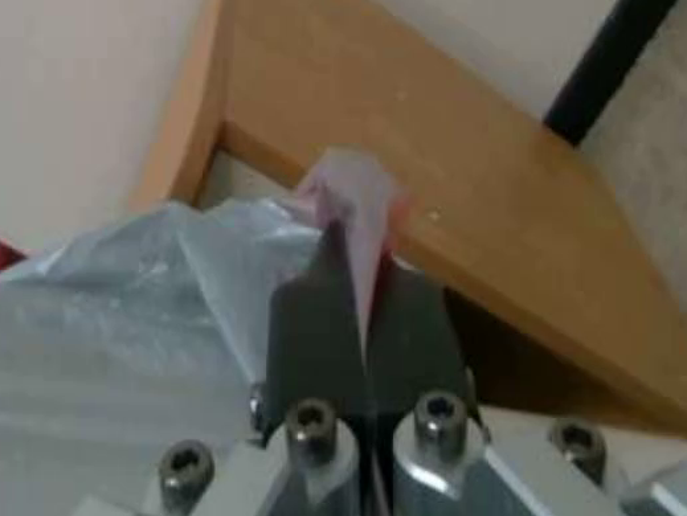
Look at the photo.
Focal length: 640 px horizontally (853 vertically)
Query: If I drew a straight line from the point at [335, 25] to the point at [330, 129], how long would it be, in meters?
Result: 0.15m
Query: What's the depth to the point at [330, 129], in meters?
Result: 0.40m
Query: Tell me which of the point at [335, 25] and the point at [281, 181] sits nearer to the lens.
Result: the point at [281, 181]
